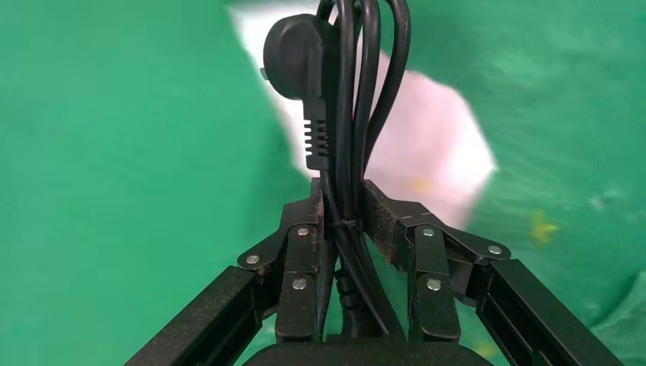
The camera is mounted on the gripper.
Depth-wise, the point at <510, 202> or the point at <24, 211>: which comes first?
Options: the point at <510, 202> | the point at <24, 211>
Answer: the point at <510, 202>
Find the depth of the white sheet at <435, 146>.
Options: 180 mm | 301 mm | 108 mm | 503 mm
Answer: 180 mm
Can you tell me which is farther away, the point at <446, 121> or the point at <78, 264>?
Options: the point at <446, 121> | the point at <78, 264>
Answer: the point at <78, 264>
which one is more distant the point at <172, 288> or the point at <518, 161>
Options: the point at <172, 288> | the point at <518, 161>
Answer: the point at <172, 288>
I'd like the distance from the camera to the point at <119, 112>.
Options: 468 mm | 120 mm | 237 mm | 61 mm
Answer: 237 mm
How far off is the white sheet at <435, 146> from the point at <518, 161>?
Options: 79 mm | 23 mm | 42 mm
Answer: 42 mm
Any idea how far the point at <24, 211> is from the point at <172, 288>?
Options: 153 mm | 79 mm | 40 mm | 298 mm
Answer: 153 mm
